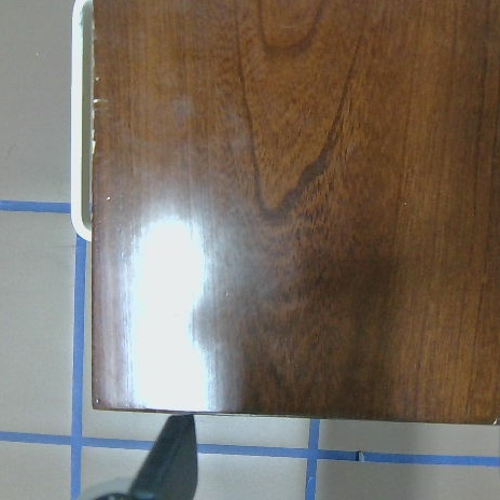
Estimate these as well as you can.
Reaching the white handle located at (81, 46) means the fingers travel 6.2 in left, 6.5 in up and 7.0 in forward.
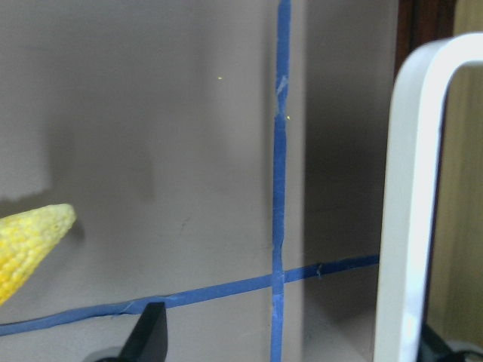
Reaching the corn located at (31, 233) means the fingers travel 4.6 in left, 1.2 in up and 0.5 in forward.
